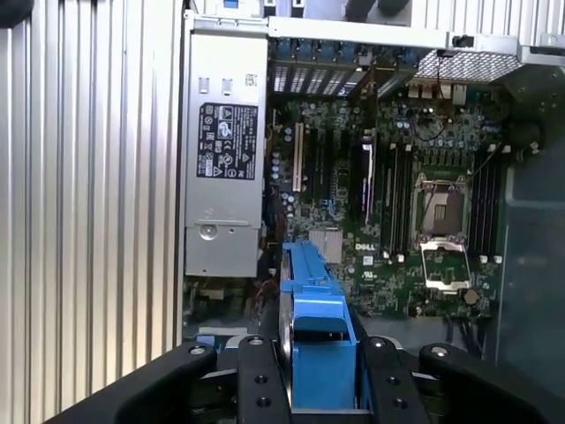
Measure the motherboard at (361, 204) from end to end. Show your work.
True span ≈ 29.8 cm
Endpoints: (282, 204), (501, 204)
Span in the image = 501 - 282 = 219 px
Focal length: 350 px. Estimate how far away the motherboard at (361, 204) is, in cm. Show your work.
Depth = focal length · true span / span in the image = 350 · 29.8 / 219 = 47.6 cm
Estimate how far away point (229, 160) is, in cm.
30.1
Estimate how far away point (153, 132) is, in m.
0.460
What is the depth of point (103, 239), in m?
0.461
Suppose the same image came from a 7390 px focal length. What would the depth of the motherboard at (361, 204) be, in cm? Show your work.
Depth = focal length · true span / span in the image = 7390 · 29.8 / 219 = 1005.6 cm
